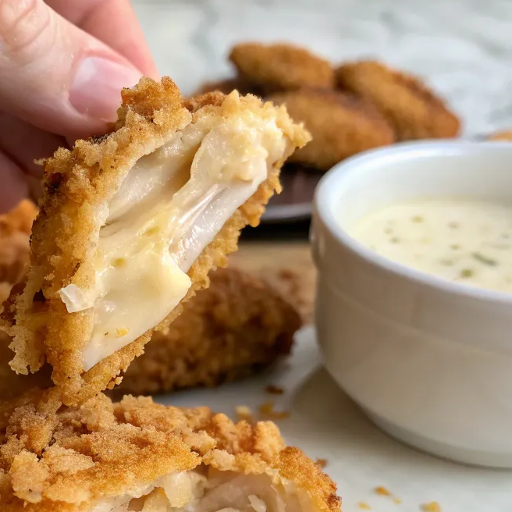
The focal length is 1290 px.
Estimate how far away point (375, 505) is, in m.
0.41
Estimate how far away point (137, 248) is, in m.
0.38
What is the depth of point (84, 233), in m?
0.36
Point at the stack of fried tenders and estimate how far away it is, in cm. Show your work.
Position in the image: (341, 101)
Endpoints: (204, 87), (456, 133)
Size in the image = sqrt((456 - 204)**2 + (133 - 87)**2) = 256 px
Real size ~ 14.0 cm
Depth = focal length * real size / size in the image = 1290 * 14.0 / 256 = 70.5 cm
